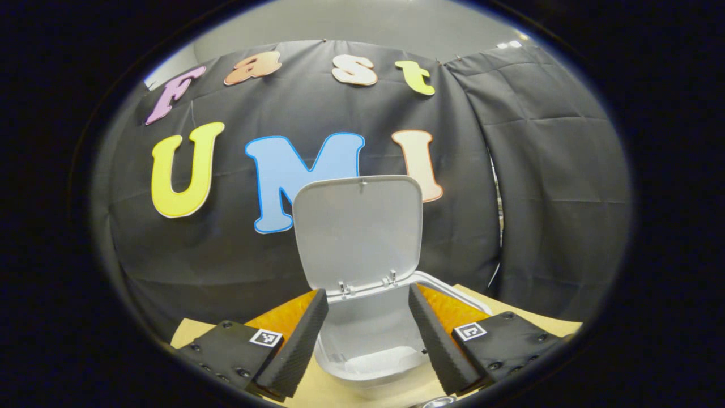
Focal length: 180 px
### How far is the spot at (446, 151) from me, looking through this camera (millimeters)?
approx. 752 mm

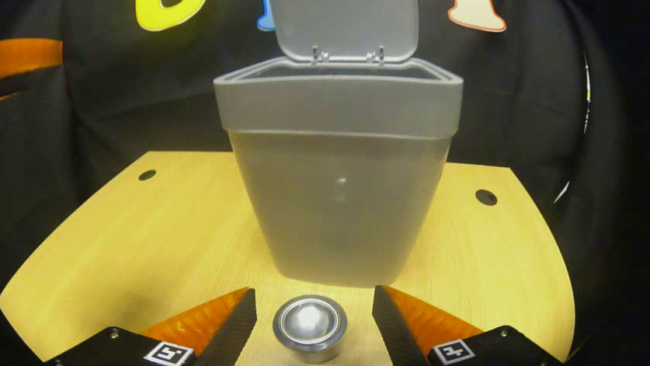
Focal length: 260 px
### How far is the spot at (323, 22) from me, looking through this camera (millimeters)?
approx. 260 mm

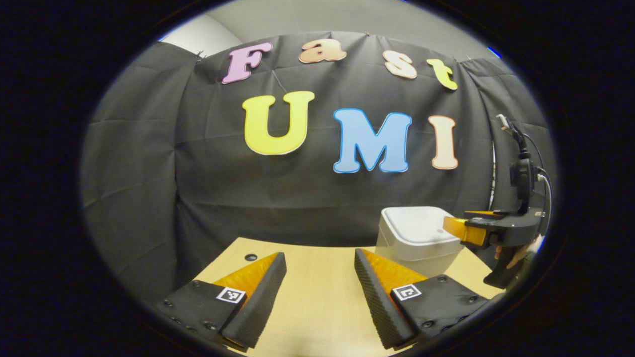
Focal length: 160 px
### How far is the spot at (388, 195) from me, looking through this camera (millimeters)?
approx. 700 mm

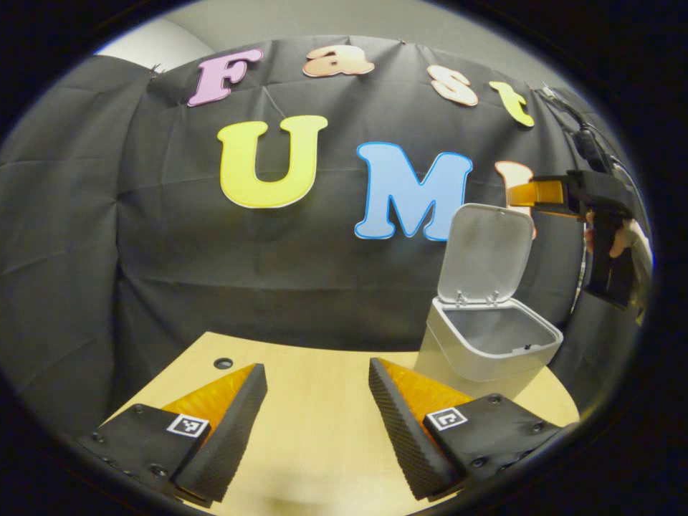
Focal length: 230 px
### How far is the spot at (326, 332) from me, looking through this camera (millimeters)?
approx. 715 mm

